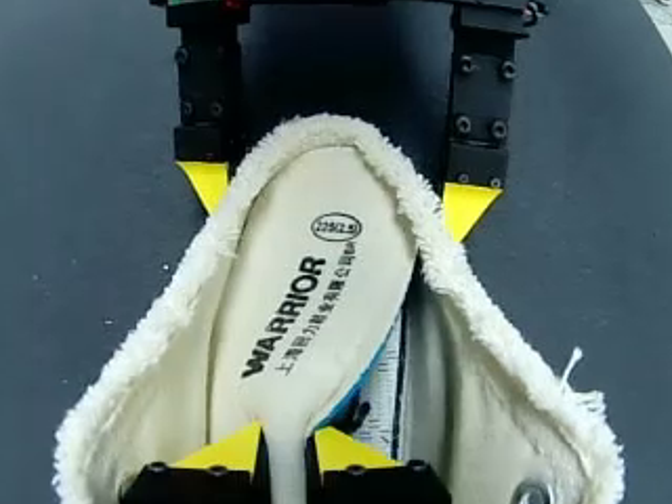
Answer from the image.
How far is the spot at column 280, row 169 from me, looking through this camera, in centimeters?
14.6cm
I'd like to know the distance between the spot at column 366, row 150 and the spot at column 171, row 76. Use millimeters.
130mm
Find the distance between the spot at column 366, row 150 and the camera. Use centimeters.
14.3cm
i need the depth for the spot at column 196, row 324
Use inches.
4.3in
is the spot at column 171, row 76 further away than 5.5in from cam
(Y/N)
Y
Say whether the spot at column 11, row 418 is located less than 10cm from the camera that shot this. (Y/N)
N
